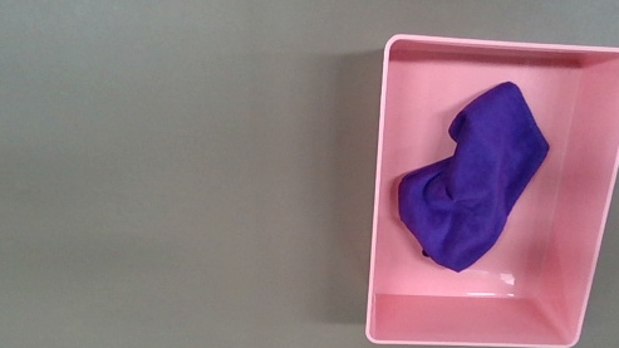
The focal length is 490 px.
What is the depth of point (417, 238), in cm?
58.6
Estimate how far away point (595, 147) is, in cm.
51.2
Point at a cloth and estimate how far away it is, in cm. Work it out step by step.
Position in the image: (457, 200)
Edges: (420, 243), (532, 113)
Span in the image = √((532 − 420)² + (243 − 113)²) = 172 px
True span ≈ 19.4 cm
Distance from the camera = focal length × true span / span in the image = 490 × 19.4 / 172 = 55.3 cm
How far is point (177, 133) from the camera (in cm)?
55.5
